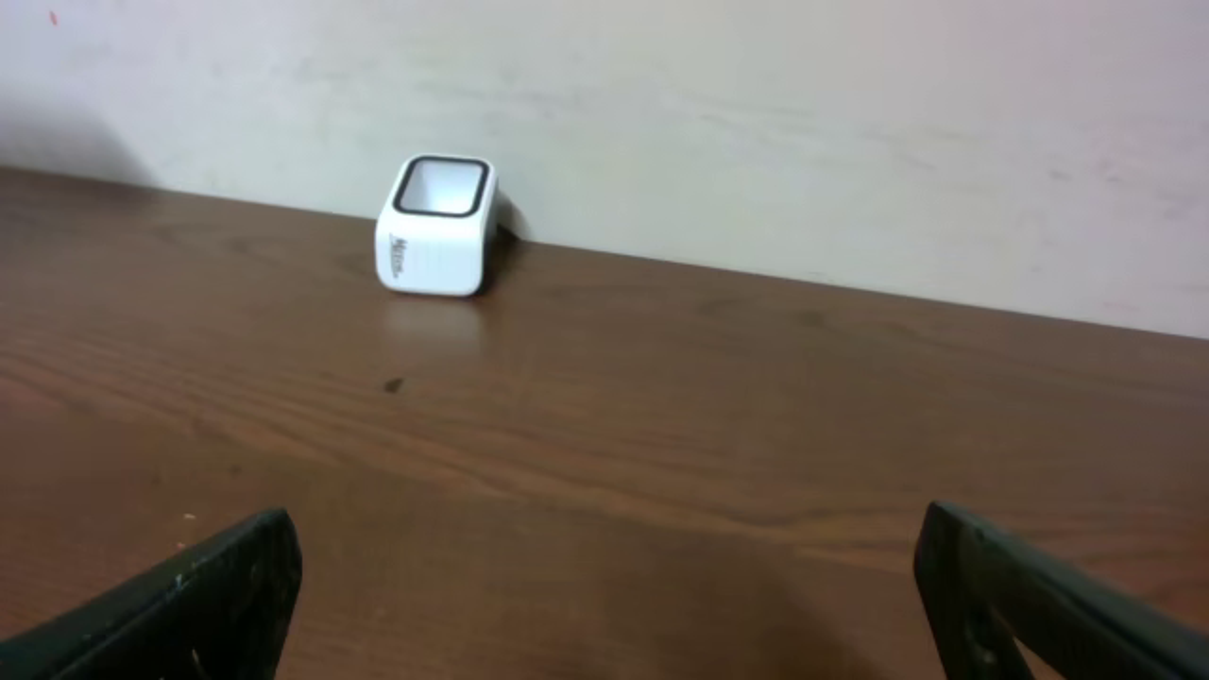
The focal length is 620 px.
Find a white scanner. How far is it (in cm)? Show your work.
Pixel: (435, 233)
Edge pixels: (378, 220), (493, 229)
Span in the image = √((493 - 378)² + (229 - 220)²) = 115 px
Physical span ≈ 9.1 cm
Distance from the camera = focal length · physical span / span in the image = 620 · 9.1 / 115 = 49.1 cm
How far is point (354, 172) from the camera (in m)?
0.628
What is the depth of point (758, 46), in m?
0.503
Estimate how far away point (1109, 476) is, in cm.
37.2
